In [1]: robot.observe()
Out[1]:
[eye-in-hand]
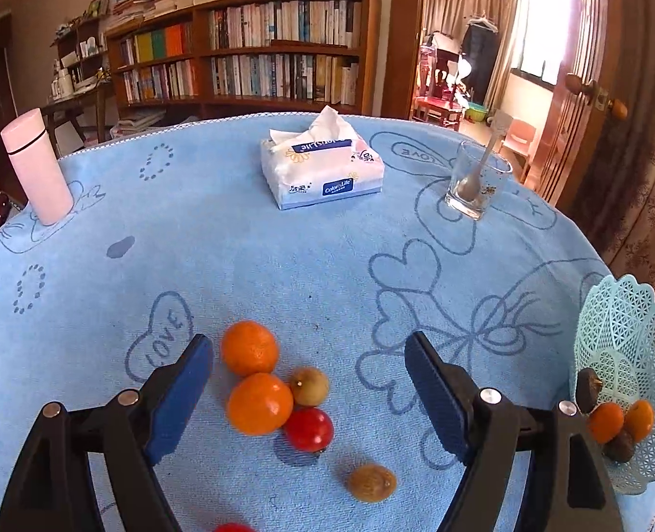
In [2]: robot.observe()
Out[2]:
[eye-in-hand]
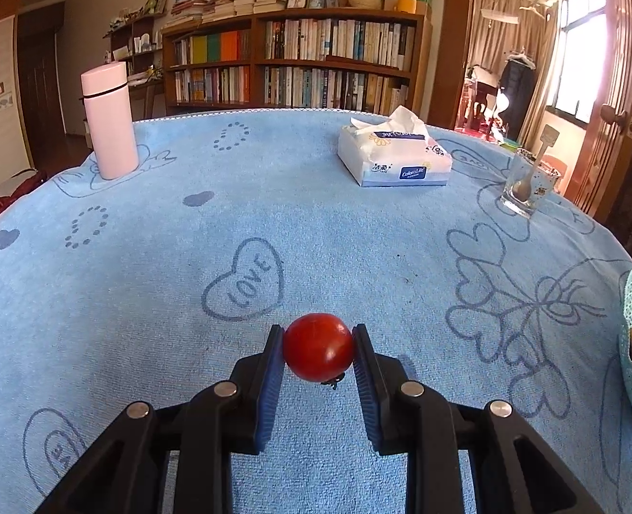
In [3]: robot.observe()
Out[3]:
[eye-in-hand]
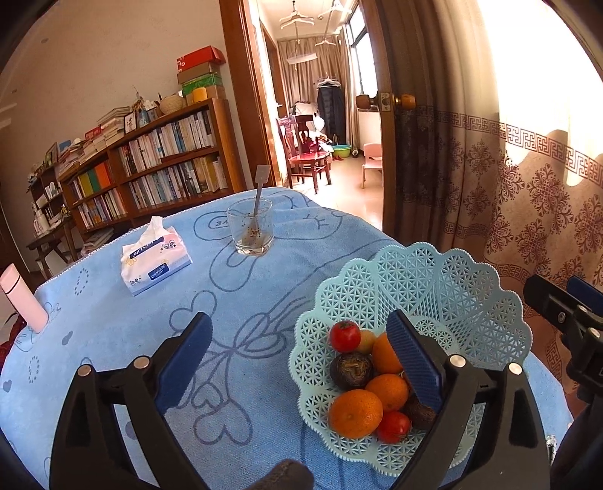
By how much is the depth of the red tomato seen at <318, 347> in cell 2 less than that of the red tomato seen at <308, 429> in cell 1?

4 centimeters

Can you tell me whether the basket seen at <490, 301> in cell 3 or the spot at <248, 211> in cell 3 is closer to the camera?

The basket seen at <490, 301> in cell 3

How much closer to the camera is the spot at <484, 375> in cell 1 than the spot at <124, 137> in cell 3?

79 centimeters

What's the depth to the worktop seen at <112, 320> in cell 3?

About 27 centimeters

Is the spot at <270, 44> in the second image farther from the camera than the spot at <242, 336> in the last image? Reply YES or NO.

YES

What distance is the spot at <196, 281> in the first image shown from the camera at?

About 23 centimeters

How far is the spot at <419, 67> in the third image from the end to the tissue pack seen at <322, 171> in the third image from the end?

About 121 centimeters

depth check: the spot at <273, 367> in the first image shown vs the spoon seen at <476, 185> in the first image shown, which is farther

The spoon seen at <476, 185> in the first image shown

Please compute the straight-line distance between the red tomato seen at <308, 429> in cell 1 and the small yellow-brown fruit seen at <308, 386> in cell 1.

About 3 centimeters

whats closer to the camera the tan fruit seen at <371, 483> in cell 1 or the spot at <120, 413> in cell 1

The spot at <120, 413> in cell 1

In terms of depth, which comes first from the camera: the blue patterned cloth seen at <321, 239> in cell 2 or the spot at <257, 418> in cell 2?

The spot at <257, 418> in cell 2

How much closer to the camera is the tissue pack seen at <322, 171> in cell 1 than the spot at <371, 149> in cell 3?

227 centimeters

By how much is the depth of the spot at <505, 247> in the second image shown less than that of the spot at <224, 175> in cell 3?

90 centimeters

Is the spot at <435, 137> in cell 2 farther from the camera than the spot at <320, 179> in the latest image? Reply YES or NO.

NO

